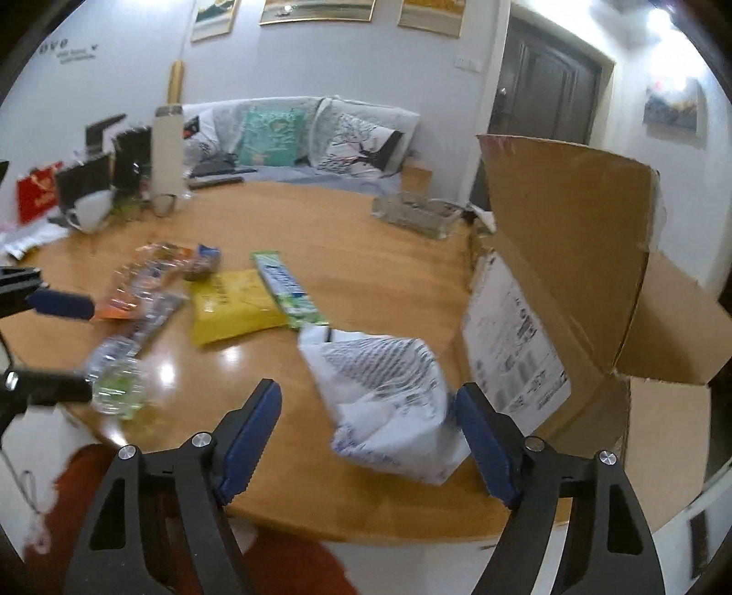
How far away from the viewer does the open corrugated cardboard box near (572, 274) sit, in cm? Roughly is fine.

9 cm

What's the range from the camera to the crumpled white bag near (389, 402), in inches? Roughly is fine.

5 in

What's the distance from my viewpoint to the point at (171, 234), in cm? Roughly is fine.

34 cm

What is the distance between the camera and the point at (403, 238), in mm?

456 mm

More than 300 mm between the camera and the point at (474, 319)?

no

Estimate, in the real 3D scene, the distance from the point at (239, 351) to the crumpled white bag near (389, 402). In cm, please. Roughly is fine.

13 cm

